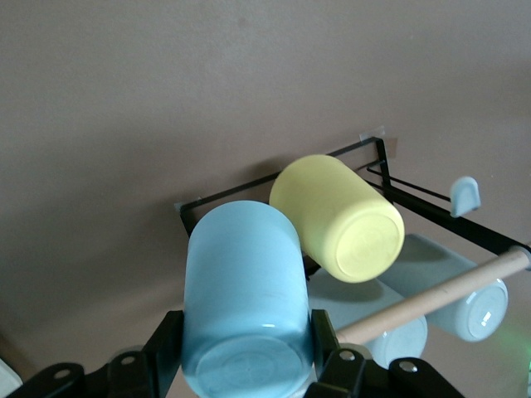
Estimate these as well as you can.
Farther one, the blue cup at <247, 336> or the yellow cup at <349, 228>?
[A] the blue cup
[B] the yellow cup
B
